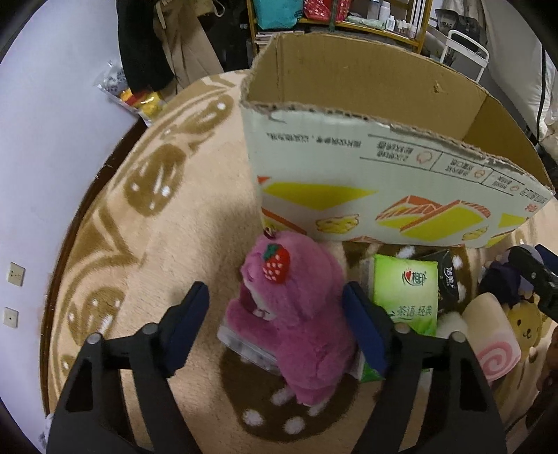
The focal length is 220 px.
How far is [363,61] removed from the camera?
14.1 cm

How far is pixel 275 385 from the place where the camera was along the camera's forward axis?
12.6 centimetres

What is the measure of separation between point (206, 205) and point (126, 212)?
110mm

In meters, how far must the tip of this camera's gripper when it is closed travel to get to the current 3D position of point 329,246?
0.06

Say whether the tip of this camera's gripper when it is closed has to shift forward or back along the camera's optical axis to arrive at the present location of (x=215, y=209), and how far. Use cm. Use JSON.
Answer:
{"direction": "forward", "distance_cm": 5.7}

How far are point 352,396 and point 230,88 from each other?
0.42m

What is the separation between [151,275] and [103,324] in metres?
0.09

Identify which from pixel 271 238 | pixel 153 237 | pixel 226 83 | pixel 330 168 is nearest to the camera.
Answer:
pixel 330 168

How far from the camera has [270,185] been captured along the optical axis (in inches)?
4.17

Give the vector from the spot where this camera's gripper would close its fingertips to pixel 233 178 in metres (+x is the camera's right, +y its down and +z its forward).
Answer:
(-0.040, -0.081, 0.069)

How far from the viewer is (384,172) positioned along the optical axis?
8.6 cm

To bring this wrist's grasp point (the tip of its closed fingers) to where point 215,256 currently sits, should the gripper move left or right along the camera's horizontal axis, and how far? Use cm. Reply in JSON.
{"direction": "left", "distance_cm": 4.9}

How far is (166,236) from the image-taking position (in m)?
0.18

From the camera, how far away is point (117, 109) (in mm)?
698

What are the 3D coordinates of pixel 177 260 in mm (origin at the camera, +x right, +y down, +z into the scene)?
(-85, 28, 171)

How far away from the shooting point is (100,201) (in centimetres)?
22.5

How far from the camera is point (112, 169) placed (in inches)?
31.97

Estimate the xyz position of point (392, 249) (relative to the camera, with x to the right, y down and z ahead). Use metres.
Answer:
(0.099, 0.018, 0.163)

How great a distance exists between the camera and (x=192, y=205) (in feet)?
0.64

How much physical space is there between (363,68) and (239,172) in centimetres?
15.9

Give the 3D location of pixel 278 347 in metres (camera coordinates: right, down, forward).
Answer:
(0.002, 0.066, 0.105)

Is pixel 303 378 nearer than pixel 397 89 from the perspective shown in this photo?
Yes

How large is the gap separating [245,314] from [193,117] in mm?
260

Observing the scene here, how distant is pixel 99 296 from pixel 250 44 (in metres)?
0.97

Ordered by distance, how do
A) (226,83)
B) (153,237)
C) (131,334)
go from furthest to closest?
(226,83) > (153,237) > (131,334)

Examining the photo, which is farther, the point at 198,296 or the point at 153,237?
the point at 153,237
